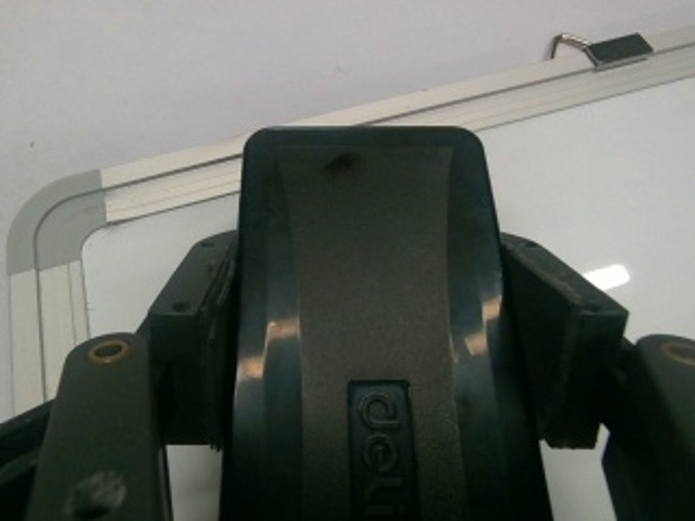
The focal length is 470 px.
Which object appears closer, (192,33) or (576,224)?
(576,224)

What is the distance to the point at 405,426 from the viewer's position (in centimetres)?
7.2

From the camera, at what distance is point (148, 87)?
0.151 meters

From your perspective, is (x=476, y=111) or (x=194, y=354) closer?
(x=194, y=354)

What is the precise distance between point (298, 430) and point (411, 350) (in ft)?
0.072

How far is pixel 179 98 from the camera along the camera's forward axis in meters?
0.149

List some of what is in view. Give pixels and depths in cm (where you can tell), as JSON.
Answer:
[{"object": "metal hanger clip", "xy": [613, 44]}, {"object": "black eraser", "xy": [363, 302], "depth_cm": 8.0}]

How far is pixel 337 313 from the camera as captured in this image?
79 mm

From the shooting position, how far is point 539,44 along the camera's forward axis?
0.165m

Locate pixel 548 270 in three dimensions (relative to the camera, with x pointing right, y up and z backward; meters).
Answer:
(0.033, -0.002, -0.080)

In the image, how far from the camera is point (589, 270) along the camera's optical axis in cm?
12.3

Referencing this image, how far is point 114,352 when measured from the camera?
0.066 metres

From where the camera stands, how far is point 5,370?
0.111m

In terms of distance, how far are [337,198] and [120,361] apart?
0.156 ft

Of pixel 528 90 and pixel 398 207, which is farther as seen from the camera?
pixel 528 90

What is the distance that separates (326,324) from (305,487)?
2.5 cm

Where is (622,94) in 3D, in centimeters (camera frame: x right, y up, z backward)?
(7.9, 4.8, -14.2)
